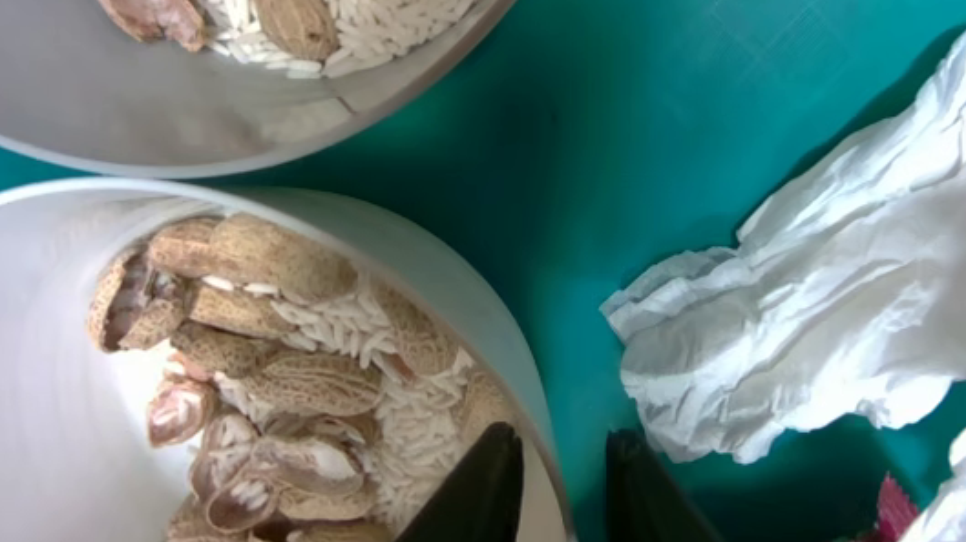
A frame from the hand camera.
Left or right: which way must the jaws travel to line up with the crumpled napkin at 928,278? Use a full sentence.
The crumpled napkin at 928,278 lies to the gripper's right.

